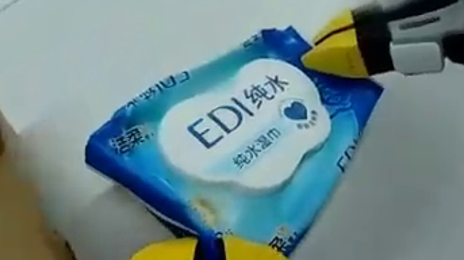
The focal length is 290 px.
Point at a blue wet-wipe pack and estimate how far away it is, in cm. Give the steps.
Position in the image: (236, 136)
Opposite edges: (162, 80), (331, 191)
Span in the image = √((331 - 162)² + (191 - 80)²) = 202 px
True span ≈ 11.2 cm
Distance = focal length × true span / span in the image = 290 × 11.2 / 202 = 16.1 cm
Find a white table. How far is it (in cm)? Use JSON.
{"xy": [104, 10], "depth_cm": 25.3}
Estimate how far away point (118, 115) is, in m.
0.135
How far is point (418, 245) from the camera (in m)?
0.163
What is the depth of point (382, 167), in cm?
19.7
